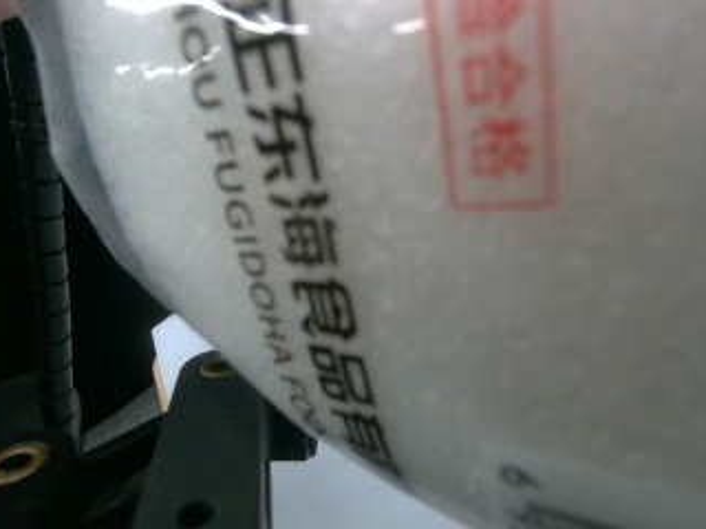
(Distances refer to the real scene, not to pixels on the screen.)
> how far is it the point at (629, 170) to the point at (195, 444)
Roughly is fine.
~7 centimeters
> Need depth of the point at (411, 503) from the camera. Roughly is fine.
It's 20 centimeters away.
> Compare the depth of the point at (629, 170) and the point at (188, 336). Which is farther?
The point at (188, 336), it's more distant.
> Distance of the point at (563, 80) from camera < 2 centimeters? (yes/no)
no
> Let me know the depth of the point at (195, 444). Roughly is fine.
Looks like 7 centimeters.
